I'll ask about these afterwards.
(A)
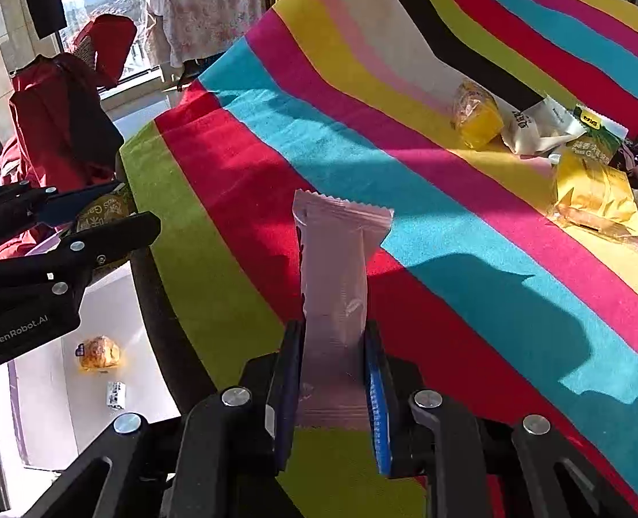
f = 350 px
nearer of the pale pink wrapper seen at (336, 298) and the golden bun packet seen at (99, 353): The pale pink wrapper
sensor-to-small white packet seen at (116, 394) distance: 35 centimeters
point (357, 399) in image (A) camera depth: 10 centimeters
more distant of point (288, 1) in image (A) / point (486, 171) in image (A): Point (288, 1) in image (A)
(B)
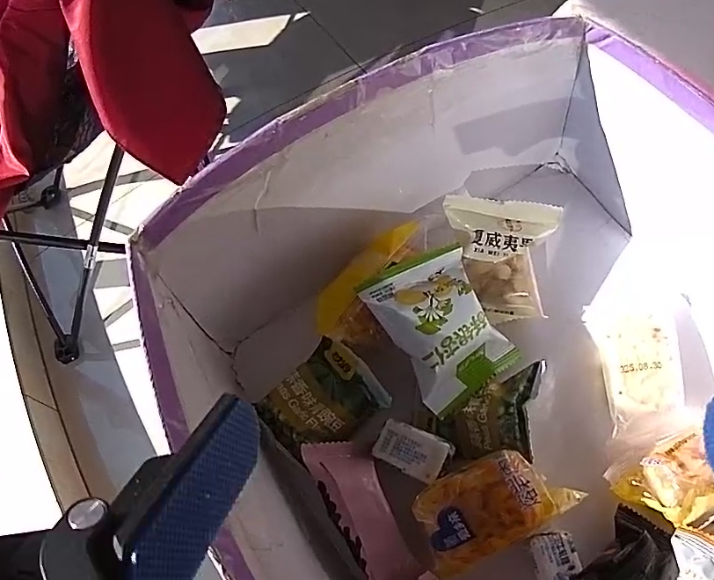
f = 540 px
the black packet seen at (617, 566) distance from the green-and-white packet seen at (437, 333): 14 centimeters
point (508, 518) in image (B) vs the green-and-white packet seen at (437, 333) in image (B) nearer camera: Point (508, 518) in image (B)
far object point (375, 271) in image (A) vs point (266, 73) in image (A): Point (266, 73) in image (A)
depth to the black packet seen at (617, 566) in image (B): 20 centimeters
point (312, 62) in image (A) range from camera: 33 centimeters
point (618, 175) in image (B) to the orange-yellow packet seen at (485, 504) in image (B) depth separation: 7 centimeters
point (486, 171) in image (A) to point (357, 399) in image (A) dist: 20 centimeters
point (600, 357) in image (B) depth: 26 centimeters
